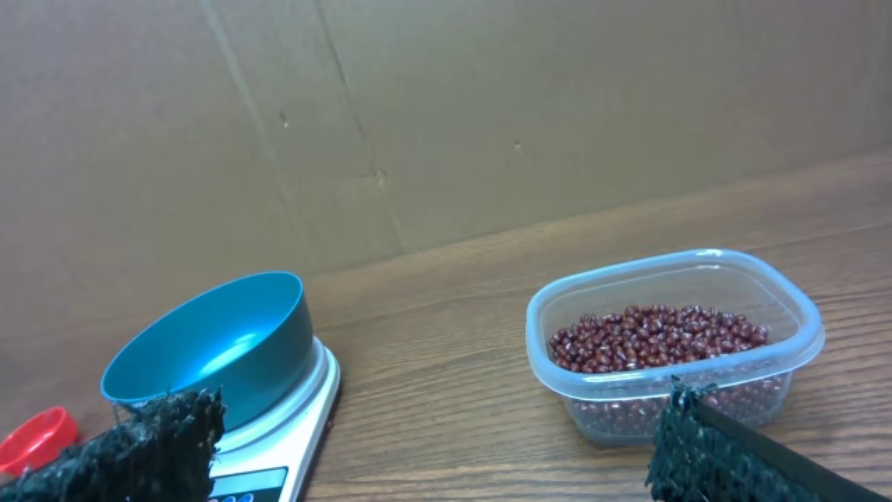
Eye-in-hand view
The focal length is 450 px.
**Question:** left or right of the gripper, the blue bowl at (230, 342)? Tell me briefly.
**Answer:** Hmm, left.

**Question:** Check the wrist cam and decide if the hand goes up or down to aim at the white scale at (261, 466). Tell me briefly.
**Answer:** Down from the camera's view.

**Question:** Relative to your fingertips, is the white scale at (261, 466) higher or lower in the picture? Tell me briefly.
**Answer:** In the picture, the white scale at (261, 466) appears lower than the fingertips.

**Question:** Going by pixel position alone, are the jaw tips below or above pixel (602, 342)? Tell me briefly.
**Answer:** In the frame, the jaw tips are below pixel (602, 342).

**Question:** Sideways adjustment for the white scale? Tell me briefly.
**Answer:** I'd say 13.4 centimetres left.

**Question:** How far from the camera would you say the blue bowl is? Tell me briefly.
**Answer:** Close to 45.0 centimetres.

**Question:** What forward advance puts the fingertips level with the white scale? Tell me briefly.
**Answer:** Roughly 16.1 centimetres ahead of the tips.

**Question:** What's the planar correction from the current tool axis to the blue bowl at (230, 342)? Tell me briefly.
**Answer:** Go 21.4 centimetres left and 20.1 centimetres down.

